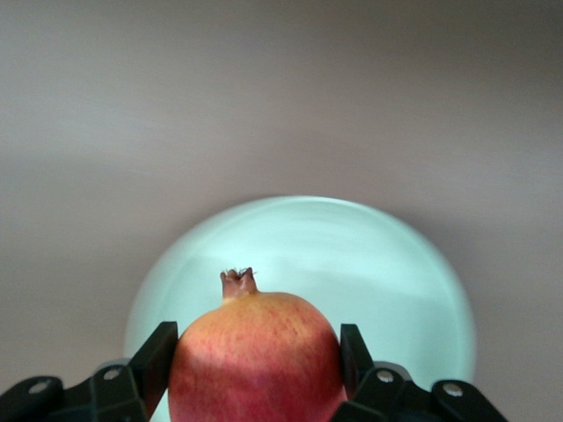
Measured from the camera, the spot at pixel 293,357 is 12.5 centimetres away.
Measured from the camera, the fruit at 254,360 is 12.2 centimetres away.
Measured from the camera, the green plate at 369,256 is 23.5 centimetres away.
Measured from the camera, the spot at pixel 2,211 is 23.6 centimetres away.
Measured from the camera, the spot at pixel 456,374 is 25.1 centimetres away.
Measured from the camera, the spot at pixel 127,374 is 11.1 centimetres away.
